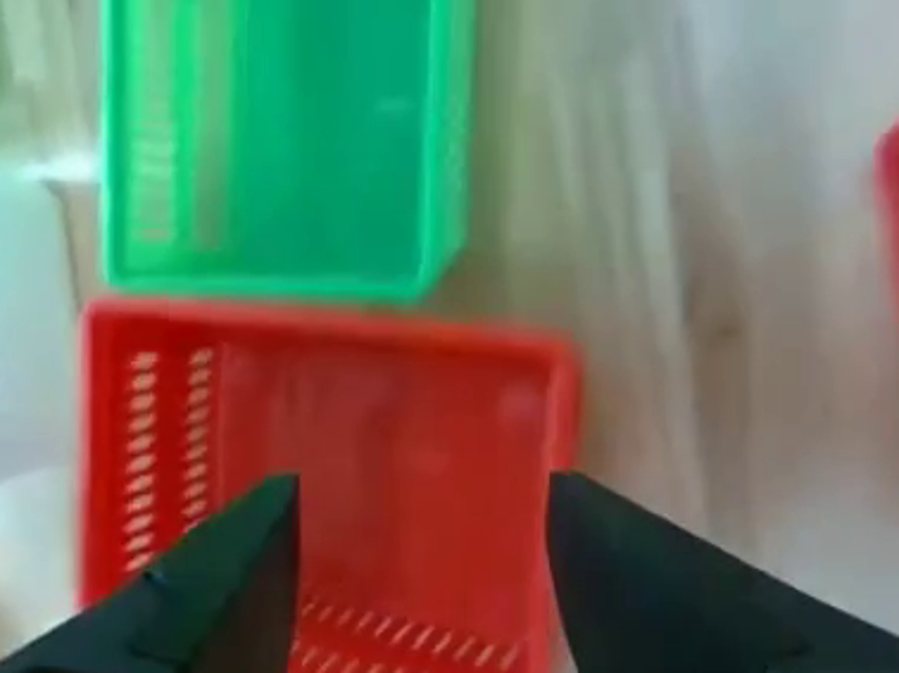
Input: How far is the red basket at (415, 410) from me, looking through this camera? (Unit: cm) Round it. Answer in a sentence.
Output: The red basket at (415, 410) has a depth from the camera of 27cm.
